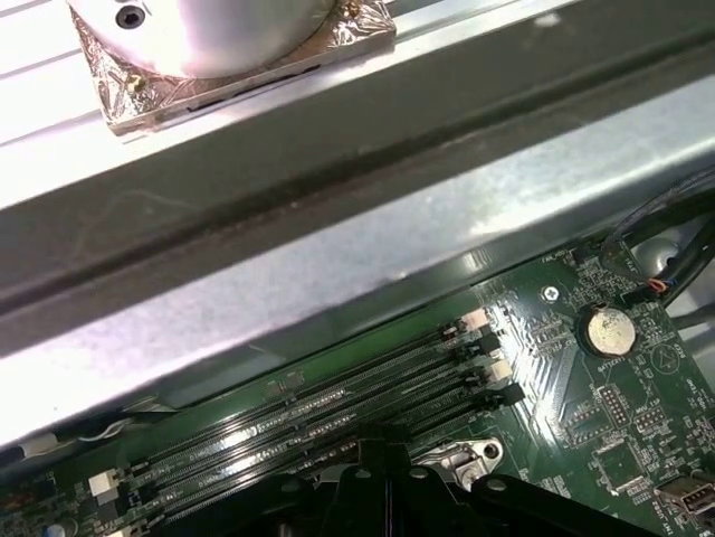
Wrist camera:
What is the distance between the camera and the case wall at (335, 256)? Tell me briefly.
Answer: It's 3.8 cm away.
which one closer to camera, the point at (133, 497) or the point at (537, 284)? Tell me briefly.
Answer: The point at (133, 497) sits closer.
Work out how far the point at (346, 508) is from the camera's viewpoint. Tell me briefly.
Answer: About 9.3 cm.
Looking at this photo, what's the depth of the point at (201, 431)? Tell me briefly.
Answer: Approximately 17.7 cm.
How far into the scene is the point at (209, 153), counting from the camera? Tell me briefly.
Answer: Roughly 3.8 cm from the viewpoint.
From this vantage point, how far off is the point at (143, 50)? Tell me briefly.
Answer: Approximately 21.8 cm.
how far between the case wall at (335, 256) and the point at (201, 431)
Tell me briefly.
Answer: They're about 16.5 cm apart.
What depth would a depth sensor at the camera report for the point at (515, 262)? Tell me briefly.
Answer: Looks like 18.9 cm.
